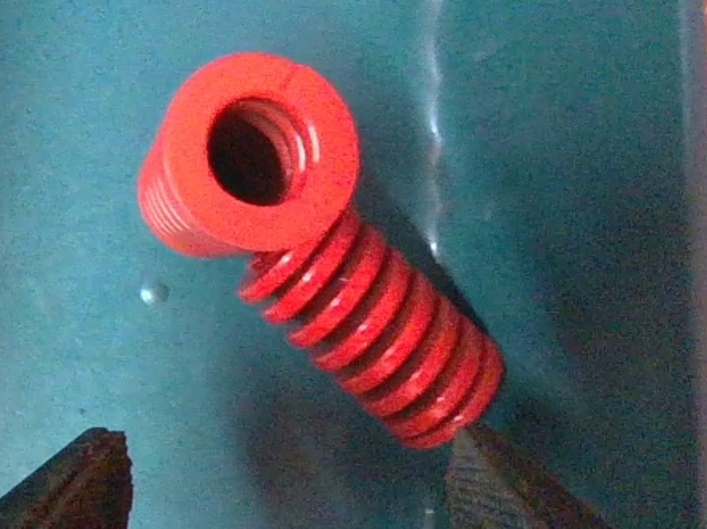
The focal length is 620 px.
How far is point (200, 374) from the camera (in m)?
0.14
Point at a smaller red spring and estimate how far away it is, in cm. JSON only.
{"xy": [374, 323], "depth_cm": 11.9}
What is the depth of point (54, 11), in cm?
13.2
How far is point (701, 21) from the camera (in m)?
0.10
